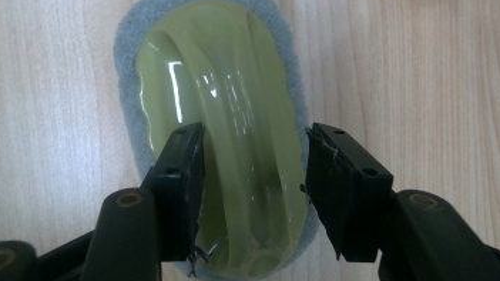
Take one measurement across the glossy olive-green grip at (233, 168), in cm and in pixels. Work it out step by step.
Physical span ≈ 11.0 cm
Opposite edges: (192, 3), (260, 276)
Apparent span = √((260 - 192)² + (276 - 3)²) = 281 px
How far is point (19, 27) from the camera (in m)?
0.137
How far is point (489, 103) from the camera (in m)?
0.179
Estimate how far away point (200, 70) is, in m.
0.106
